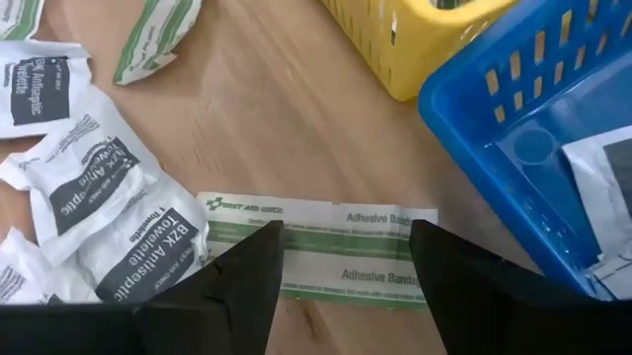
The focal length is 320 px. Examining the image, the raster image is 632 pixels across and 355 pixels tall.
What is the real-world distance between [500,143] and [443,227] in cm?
3.7

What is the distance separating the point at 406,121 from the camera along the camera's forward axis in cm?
12.7

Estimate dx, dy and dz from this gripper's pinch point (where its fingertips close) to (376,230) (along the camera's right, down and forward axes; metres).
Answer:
(0.008, 0.000, 0.002)

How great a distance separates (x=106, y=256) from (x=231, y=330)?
0.072 meters

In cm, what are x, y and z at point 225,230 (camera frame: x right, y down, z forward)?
(-3.4, 1.9, 11.2)

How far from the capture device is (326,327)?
0.331 feet

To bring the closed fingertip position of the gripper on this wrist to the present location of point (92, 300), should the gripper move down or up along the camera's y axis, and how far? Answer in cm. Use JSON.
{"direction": "down", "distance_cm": 2.1}

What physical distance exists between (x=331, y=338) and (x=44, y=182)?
11.7cm

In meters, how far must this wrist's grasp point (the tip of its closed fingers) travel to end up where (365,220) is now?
0.007

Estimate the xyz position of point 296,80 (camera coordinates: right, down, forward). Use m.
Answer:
(-0.011, -0.041, 0.135)

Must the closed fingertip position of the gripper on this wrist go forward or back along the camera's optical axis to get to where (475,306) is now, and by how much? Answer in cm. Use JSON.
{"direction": "back", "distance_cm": 4.0}

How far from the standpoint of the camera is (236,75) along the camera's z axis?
0.136 m

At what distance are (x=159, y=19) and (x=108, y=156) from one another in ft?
0.229

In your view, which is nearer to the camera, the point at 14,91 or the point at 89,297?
the point at 89,297

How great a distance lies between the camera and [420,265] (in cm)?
9.7

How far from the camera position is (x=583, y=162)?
108 millimetres

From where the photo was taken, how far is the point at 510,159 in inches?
4.41

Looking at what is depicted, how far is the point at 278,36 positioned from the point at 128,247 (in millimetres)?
105

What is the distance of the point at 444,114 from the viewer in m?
0.079

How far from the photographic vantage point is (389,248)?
10.9 centimetres

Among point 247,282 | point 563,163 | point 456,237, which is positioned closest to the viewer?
point 247,282

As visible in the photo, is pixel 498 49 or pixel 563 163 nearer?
pixel 498 49

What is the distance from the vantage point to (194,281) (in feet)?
0.212

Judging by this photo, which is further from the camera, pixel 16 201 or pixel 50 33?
pixel 50 33

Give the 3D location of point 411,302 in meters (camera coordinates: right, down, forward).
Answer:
(0.029, 0.041, 0.103)

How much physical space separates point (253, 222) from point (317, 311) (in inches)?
1.45

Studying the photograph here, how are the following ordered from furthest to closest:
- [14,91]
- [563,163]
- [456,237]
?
[14,91]
[563,163]
[456,237]
